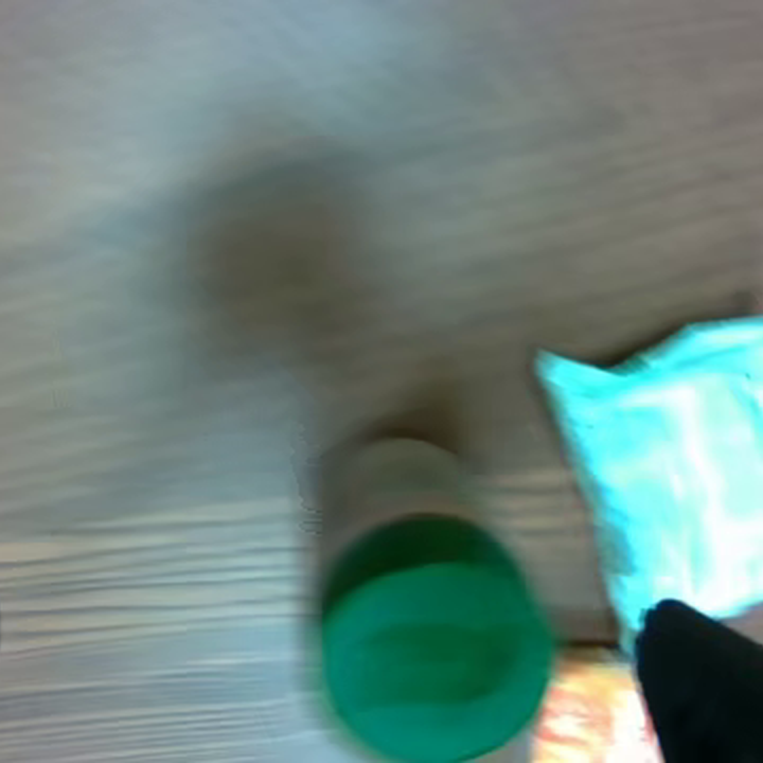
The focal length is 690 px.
If I slice the image with a vertical cut through the gripper, which piece, right or left, would contain the teal pouch? Right
Which side should I shove the teal pouch from, left or right, so it slides out of the frame across the closer side edge? Left
